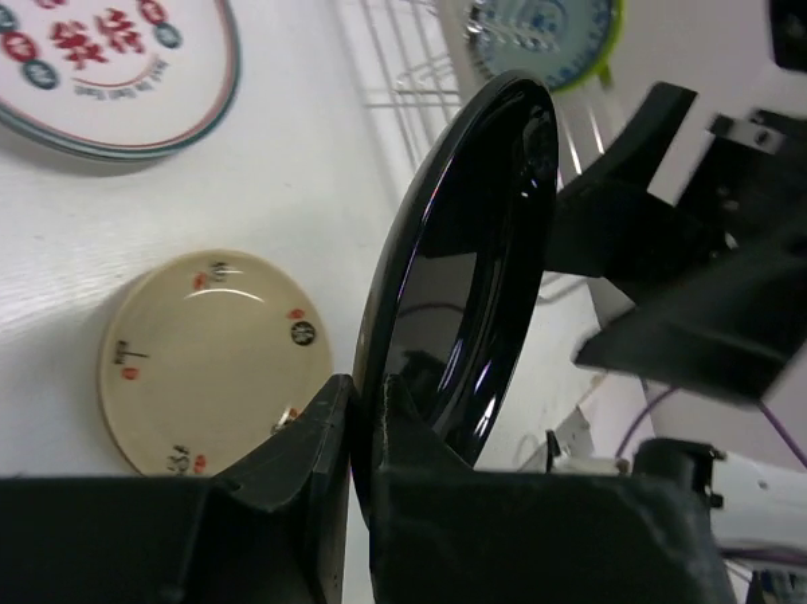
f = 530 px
A person stands in front of the camera, facing it. Which of their hands, right or left, is nearer to the white plate located at 110,79?
Answer: Right.
Cutting the print down the middle and keeping only the left piece, would you still have most of the tan plate located at 218,355?
Answer: Yes.
